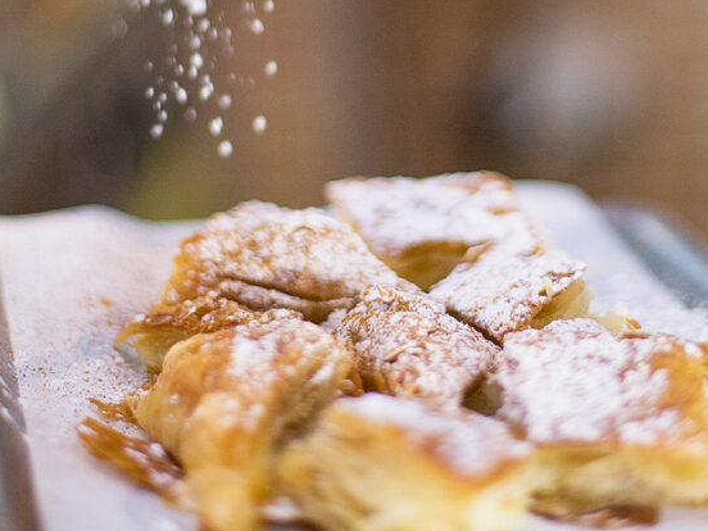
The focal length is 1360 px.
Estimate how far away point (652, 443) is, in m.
0.310
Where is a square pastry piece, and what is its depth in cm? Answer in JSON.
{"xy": [625, 417], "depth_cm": 31.8}
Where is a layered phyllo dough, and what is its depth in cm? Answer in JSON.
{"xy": [258, 273], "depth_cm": 38.7}
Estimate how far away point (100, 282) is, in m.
0.422
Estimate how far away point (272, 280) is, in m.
0.387
